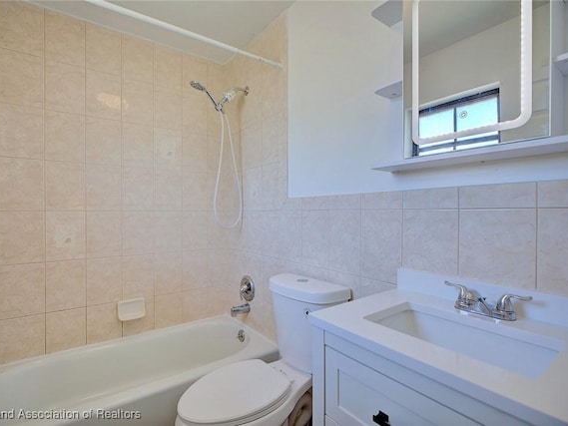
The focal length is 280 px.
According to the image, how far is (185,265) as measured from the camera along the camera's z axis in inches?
81.3

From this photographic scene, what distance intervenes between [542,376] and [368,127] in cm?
98

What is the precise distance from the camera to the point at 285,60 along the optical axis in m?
1.69

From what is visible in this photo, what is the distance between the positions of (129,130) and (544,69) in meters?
2.03

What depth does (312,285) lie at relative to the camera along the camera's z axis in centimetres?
133

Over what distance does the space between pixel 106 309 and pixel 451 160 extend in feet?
6.63

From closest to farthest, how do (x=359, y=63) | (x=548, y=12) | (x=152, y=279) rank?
(x=548, y=12) < (x=359, y=63) < (x=152, y=279)

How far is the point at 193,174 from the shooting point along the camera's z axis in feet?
6.90

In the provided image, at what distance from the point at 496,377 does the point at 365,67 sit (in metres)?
1.18

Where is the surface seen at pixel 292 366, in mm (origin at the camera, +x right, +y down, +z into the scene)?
(42, 738, 1361)

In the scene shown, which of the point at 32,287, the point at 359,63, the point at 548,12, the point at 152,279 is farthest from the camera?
the point at 152,279

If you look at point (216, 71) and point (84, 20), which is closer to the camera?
point (84, 20)

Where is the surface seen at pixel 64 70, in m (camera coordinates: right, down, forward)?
(-1.29, -0.84, 1.64)

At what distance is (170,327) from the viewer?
6.48 ft

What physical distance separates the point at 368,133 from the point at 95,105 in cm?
165

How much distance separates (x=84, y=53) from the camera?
5.56 ft

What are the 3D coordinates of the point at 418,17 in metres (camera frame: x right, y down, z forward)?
(0.49, -0.71, 1.03)

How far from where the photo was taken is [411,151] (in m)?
1.07

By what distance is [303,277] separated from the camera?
58.3 inches

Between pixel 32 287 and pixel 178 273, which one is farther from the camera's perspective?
pixel 178 273

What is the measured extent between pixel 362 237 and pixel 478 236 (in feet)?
1.42

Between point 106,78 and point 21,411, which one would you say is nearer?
point 21,411

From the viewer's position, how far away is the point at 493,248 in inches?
35.1
